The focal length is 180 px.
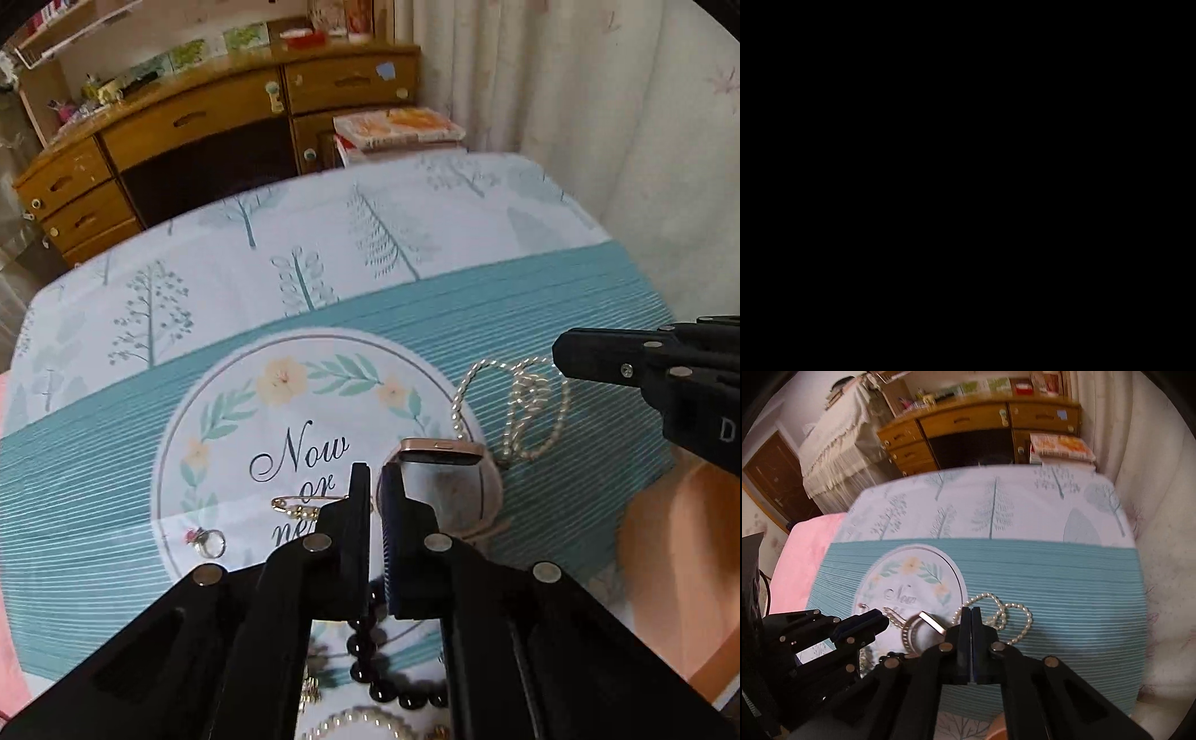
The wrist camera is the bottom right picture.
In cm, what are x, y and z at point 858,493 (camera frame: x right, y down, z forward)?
(-97.5, -64.1, 120.1)

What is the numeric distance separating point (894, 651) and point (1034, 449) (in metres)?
0.710

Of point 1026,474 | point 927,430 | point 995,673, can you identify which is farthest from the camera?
point 927,430

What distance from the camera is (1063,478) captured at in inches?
10.29

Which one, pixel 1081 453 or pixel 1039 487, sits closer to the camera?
pixel 1039 487

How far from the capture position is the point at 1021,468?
296 mm

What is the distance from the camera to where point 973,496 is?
0.944ft

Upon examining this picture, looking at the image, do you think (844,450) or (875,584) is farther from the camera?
(844,450)

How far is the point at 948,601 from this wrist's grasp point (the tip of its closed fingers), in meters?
0.090

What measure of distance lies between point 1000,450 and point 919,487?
0.701m

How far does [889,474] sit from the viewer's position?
3.624 ft

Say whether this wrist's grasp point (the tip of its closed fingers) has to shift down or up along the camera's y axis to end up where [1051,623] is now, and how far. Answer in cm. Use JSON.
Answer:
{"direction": "down", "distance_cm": 2.7}

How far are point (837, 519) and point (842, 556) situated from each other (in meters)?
0.554

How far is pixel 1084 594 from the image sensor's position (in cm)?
17.3

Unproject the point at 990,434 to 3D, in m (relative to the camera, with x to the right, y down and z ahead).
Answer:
(0.108, -0.691, 0.712)

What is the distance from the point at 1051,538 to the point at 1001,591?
0.101 metres

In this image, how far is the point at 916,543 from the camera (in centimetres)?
27.1

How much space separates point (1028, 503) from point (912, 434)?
0.973 m

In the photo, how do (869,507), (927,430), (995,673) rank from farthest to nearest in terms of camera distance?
(927,430)
(869,507)
(995,673)

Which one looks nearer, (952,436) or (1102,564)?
(1102,564)

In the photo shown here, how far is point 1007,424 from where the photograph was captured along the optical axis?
628mm

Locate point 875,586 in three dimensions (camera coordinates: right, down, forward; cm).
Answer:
(-15.8, 3.2, 25.6)

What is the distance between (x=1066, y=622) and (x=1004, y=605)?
0.077 m

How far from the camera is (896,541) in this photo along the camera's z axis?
0.287 metres

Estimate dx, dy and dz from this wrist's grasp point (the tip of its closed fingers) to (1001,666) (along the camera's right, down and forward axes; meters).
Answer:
(0.013, 0.008, -0.061)

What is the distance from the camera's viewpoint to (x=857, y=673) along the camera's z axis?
0.280 feet

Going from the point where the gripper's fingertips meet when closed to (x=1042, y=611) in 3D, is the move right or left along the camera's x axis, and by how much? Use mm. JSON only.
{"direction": "right", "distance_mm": 81}
